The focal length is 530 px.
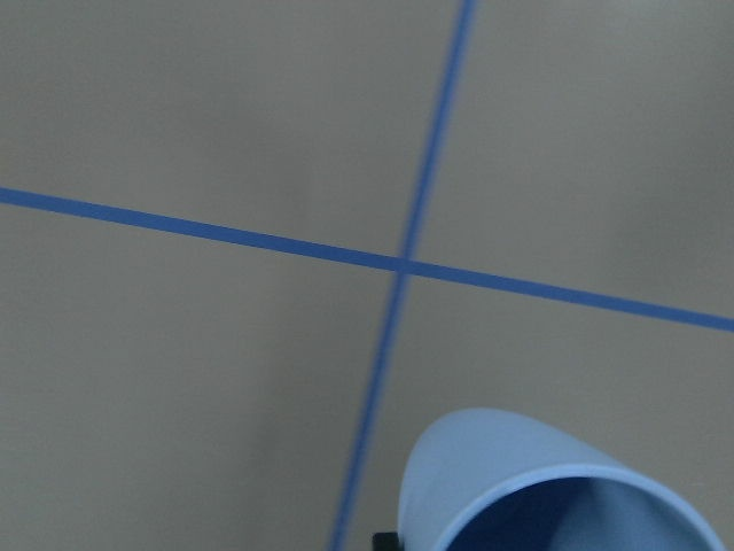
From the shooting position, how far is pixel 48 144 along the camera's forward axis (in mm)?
348

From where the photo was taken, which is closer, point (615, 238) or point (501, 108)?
point (501, 108)

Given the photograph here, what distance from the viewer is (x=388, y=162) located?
37.1 centimetres

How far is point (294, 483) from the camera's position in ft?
1.324

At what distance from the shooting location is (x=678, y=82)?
0.382 meters

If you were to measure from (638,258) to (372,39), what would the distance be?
25.1cm

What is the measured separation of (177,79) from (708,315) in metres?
0.426

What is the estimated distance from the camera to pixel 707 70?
15.05 inches

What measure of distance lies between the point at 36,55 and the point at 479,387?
0.378 metres

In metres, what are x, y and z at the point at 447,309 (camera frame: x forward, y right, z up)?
(0.393, 0.059, -0.023)

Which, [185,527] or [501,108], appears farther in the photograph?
[185,527]

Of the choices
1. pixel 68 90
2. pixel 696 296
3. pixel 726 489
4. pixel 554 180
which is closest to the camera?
pixel 68 90

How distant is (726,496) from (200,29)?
544mm

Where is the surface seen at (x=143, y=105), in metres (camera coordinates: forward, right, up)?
(0.349, -0.146, 0.114)

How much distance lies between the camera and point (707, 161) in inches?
15.49

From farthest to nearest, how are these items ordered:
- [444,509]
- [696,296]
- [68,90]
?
[696,296]
[68,90]
[444,509]

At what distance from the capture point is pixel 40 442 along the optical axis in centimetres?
38.1

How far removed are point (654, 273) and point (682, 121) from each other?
0.113 meters

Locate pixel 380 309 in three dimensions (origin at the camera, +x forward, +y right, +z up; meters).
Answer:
(0.387, 0.009, -0.022)

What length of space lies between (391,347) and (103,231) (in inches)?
8.47

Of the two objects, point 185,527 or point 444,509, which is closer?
point 444,509

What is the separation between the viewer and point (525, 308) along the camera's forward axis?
1.307 feet

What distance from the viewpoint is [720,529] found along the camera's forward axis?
449mm
